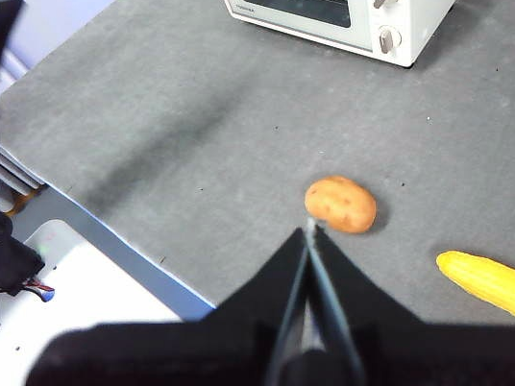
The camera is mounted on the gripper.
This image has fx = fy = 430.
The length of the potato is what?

8.7cm

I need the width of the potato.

5.9cm

